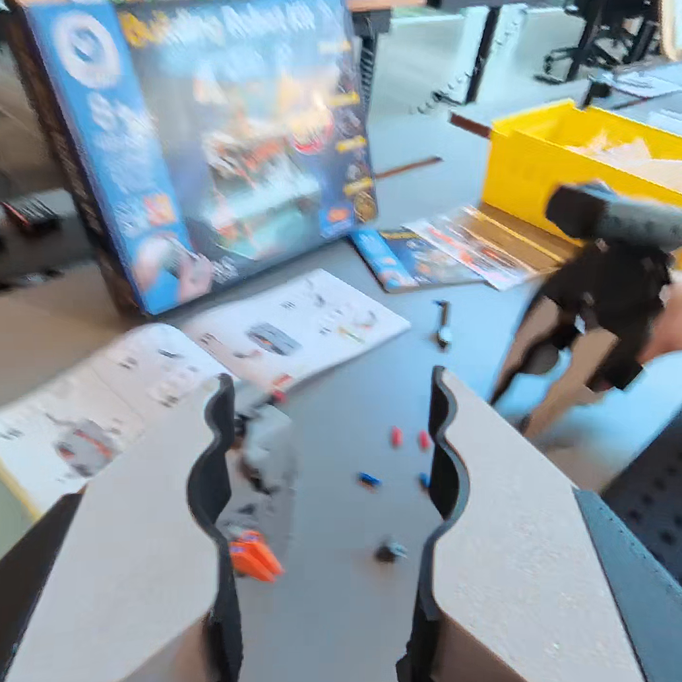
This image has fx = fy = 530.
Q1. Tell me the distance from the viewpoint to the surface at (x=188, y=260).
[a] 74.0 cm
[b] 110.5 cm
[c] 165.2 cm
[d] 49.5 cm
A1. d

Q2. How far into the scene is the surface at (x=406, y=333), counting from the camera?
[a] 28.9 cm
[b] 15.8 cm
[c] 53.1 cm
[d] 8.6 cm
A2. c

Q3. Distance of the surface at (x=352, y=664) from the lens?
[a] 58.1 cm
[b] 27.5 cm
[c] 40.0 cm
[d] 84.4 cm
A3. b

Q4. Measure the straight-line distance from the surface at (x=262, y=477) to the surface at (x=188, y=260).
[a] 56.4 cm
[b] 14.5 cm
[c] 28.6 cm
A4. c

